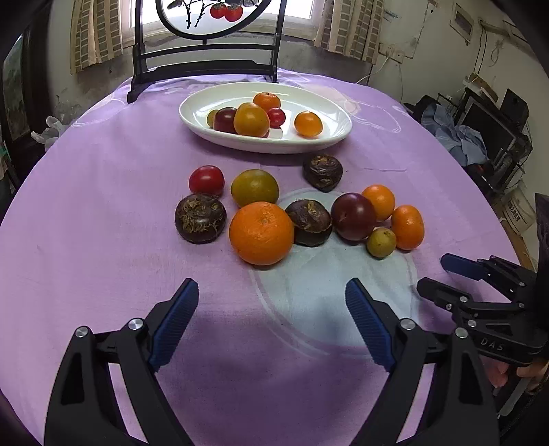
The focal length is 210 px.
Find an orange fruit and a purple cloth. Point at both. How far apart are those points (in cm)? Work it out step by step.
Orange fruit: at (260, 230), depth ≈ 13.5 cm
Purple cloth: at (92, 248), depth ≈ 13.8 cm
Gap across the image ≈ 15.4 cm
Depth gap = 13.8 − 13.5 = 0.3 cm
Straight-line distance = √(gap across the image² + depth gap²) = √(15.4² + 0.3²) = 15.4 cm
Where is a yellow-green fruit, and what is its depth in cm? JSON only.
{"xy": [382, 240], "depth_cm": 15.9}
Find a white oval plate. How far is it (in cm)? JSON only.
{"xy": [283, 140], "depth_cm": 19.9}
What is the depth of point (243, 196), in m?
0.170
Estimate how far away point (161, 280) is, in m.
0.137
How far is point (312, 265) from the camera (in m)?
0.161
